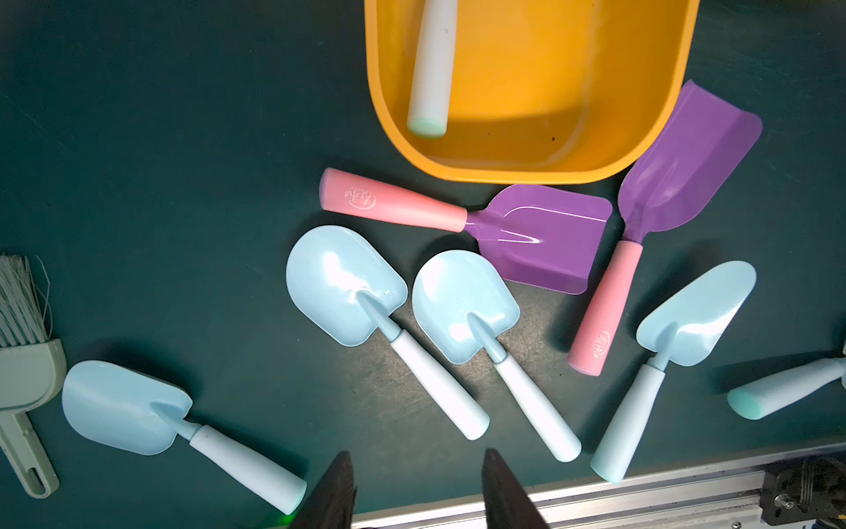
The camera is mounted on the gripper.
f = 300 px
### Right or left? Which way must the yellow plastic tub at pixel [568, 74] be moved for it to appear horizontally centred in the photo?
left

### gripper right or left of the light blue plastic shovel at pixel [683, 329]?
left

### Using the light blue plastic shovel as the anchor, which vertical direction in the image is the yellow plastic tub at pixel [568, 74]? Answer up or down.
up

